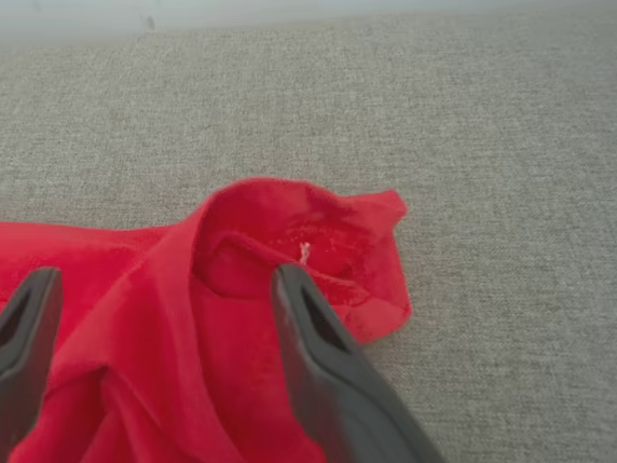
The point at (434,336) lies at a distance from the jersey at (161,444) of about 8.6 cm.
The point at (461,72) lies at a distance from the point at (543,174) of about 5.8 cm.
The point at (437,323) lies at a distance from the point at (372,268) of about 2.5 cm.
